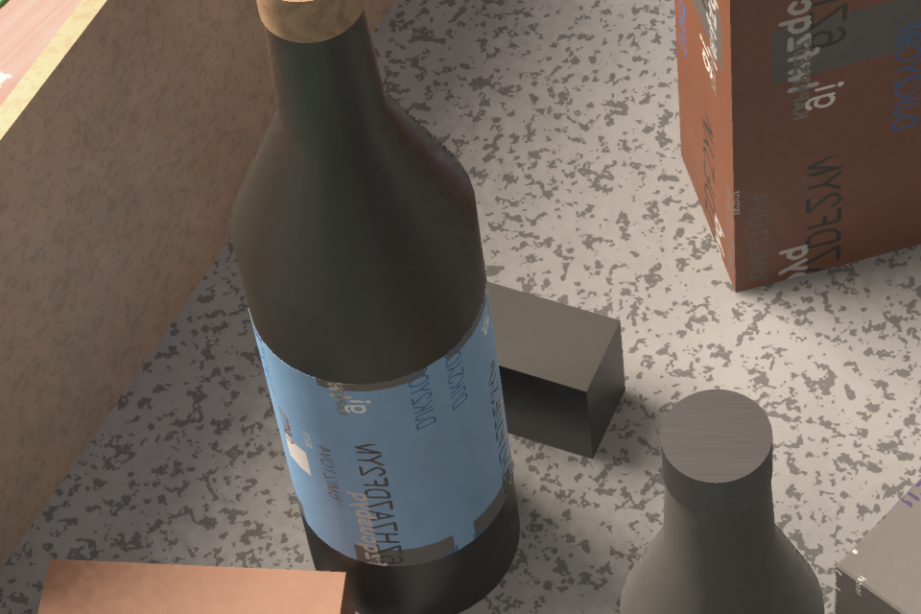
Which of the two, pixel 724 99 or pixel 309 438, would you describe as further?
pixel 724 99

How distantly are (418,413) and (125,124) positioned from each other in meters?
0.174

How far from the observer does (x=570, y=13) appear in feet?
3.854

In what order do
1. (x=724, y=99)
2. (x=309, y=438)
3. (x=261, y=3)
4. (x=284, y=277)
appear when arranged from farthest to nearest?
(x=724, y=99), (x=309, y=438), (x=284, y=277), (x=261, y=3)

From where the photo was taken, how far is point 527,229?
3.648 ft

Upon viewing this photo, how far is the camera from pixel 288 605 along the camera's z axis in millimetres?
987

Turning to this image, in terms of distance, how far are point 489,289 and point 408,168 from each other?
0.196 meters

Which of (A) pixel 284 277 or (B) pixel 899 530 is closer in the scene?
(A) pixel 284 277

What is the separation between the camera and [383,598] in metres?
1.002

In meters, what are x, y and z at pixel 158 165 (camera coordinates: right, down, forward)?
(-0.109, -0.051, 1.046)

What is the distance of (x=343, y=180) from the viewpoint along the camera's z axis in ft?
2.759

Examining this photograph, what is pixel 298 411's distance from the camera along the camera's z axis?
0.921 m

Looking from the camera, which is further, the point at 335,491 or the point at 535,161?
the point at 535,161

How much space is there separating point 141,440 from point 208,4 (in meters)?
0.164

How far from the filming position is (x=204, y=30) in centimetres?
104.2

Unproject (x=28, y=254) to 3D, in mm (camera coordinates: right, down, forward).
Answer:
(-147, -18, 981)

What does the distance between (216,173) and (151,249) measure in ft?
0.150

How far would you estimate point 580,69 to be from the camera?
1.157 m

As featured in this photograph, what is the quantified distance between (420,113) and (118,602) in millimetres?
258

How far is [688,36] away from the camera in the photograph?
104.4 cm

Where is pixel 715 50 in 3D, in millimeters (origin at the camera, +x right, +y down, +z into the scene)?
(88, -89, 1000)

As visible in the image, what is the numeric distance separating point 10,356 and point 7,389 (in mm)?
14

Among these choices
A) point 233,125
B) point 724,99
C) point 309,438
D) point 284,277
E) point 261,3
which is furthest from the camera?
point 233,125
